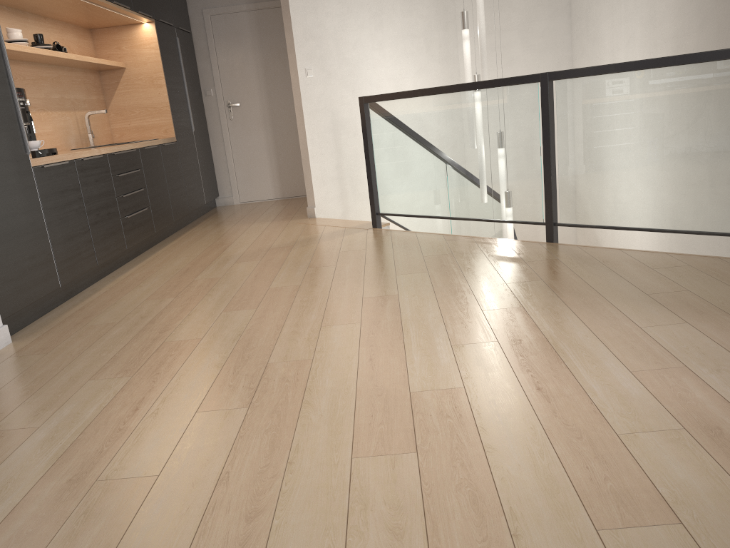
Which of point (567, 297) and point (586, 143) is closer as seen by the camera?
point (567, 297)

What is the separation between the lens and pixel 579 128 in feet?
11.8

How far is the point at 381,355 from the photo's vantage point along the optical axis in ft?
7.95

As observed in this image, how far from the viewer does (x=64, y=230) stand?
3.76m

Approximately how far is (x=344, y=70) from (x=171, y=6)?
196 cm

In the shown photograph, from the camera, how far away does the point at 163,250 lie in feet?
16.5

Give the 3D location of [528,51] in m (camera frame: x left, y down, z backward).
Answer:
(-1.78, -2.42, -6.89)

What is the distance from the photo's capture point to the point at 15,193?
10.8ft

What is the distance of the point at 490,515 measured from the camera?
143 cm

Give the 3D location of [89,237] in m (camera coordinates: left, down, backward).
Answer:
(1.77, -0.23, -4.06)

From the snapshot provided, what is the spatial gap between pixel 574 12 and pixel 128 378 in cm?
612

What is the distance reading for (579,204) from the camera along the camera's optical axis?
3.71 m

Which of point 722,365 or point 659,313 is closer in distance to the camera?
point 722,365

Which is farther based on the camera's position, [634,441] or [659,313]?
[659,313]

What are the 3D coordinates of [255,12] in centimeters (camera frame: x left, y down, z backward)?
(118, -282, -683)

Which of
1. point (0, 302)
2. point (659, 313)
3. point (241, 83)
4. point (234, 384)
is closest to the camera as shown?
point (234, 384)

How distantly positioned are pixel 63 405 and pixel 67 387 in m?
0.18

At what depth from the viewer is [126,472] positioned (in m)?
1.79

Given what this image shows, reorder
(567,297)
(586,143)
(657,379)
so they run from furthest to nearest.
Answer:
(586,143) > (567,297) > (657,379)

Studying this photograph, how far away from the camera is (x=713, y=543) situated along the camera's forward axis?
4.18 ft

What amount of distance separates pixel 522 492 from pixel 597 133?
257 cm

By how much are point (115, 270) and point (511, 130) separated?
9.46 ft

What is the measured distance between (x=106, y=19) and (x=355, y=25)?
7.10ft
